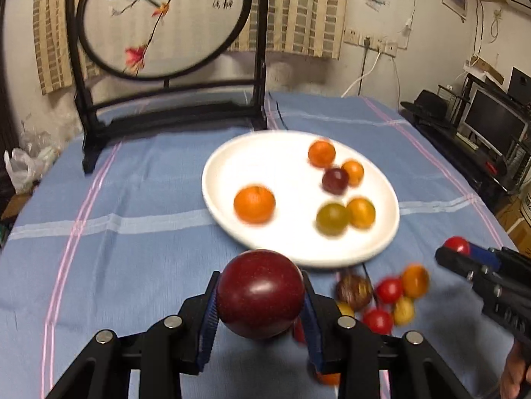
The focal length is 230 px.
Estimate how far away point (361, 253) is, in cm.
20.8
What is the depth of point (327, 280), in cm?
22.4
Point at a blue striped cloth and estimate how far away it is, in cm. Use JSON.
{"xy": [111, 218], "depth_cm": 26.3}
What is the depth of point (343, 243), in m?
0.250
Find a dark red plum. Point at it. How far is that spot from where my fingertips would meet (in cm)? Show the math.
Where the fingertips would meet: pixel (258, 281), depth ≈ 13.1 cm
Dark red plum: pixel (260, 299), depth ≈ 8.6 cm
Forward = object depth - fingertip depth = 8.6 - 13.1 = -4.5 cm
Right of the fingertips ≈ 0.1 cm
Down from the fingertips ≈ -0.5 cm
Total distance = √(forward² + right² + down²) = √((-4.5)² + 0.1² + (-0.5)²) = 4.5 cm
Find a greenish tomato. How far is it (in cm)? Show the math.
Pixel: (332, 219)
Opposite edges: (324, 235), (340, 203)
Span in pixels = √((340 - 324)² + (235 - 203)²) = 36 px
Actual span ≈ 3.9 cm
Depth = focal length · actual span / span in pixels = 230 · 3.9 / 36 = 24.9 cm
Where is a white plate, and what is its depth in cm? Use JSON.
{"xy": [262, 157], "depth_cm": 34.8}
